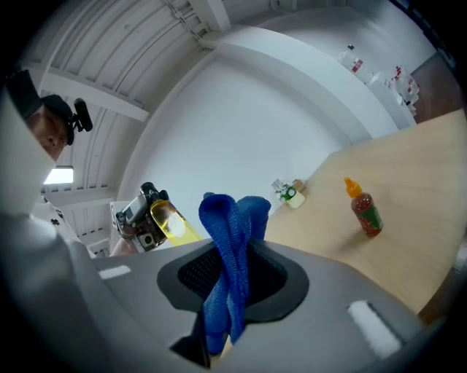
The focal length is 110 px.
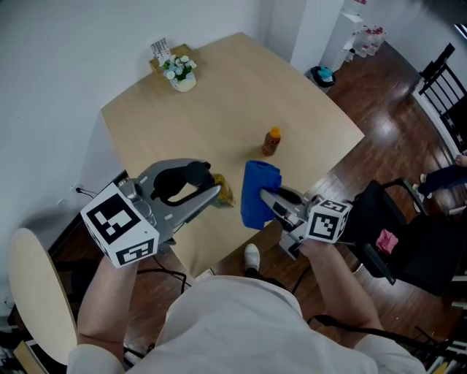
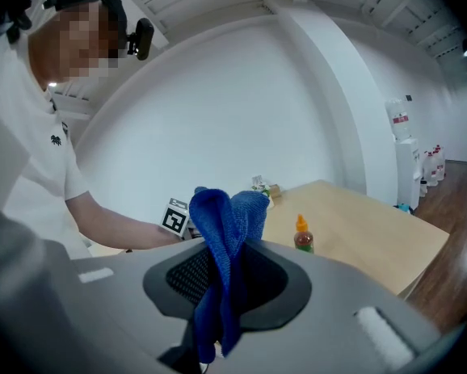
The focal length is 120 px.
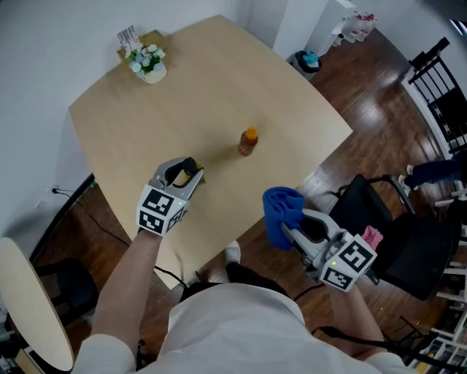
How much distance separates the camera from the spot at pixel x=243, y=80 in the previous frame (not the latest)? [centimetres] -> ~86.0 cm.
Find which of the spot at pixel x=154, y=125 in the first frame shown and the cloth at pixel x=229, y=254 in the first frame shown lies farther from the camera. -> The spot at pixel x=154, y=125 in the first frame shown.
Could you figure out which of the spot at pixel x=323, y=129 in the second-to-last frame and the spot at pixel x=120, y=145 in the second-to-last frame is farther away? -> The spot at pixel x=120, y=145 in the second-to-last frame.
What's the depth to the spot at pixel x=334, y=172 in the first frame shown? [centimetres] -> ~54.1 cm.
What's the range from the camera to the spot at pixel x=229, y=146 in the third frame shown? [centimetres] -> ~100.8 cm.
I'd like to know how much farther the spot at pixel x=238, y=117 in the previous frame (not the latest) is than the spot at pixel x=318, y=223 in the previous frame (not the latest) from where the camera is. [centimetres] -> ~47.5 cm.
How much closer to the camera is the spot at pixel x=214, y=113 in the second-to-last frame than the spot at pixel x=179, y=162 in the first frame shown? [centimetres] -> 16.8 cm.
